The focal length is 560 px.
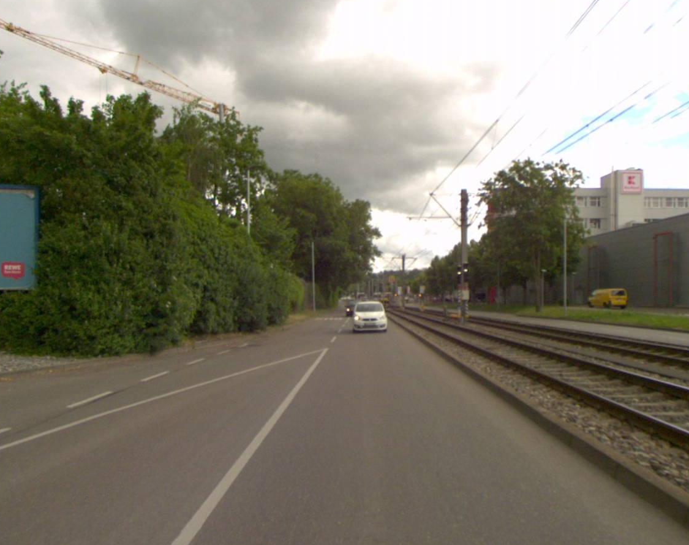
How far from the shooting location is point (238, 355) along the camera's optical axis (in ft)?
58.5

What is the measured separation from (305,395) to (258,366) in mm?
4926

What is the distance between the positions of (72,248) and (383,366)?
28.5 ft

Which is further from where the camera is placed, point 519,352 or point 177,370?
point 519,352

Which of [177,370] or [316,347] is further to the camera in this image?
[316,347]

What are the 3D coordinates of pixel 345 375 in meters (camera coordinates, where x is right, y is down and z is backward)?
(0.03, 2.31, -12.31)

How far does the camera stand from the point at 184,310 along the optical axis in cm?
1713

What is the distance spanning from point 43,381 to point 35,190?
5.63m

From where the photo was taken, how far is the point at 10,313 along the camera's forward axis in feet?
47.1

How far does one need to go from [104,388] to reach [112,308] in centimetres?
402

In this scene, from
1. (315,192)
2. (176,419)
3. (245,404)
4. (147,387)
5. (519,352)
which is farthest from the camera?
(315,192)

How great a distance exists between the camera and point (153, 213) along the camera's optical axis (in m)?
16.6

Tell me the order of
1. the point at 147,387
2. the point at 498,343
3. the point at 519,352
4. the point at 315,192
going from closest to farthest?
the point at 147,387 < the point at 519,352 < the point at 498,343 < the point at 315,192

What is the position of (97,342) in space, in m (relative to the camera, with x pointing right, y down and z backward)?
(-6.46, 1.85, -14.66)

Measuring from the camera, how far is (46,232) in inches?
584

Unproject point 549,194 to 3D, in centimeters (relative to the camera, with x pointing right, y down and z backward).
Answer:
(1788, -671, -4871)

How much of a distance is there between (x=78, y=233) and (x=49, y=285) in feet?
5.08

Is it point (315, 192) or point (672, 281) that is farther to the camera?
point (315, 192)

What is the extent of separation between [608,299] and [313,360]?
149 ft

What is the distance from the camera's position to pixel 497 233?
54.0 m

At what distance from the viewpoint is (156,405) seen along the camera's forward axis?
942 centimetres

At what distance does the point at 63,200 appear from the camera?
15174 millimetres

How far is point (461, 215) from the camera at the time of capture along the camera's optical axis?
101 feet
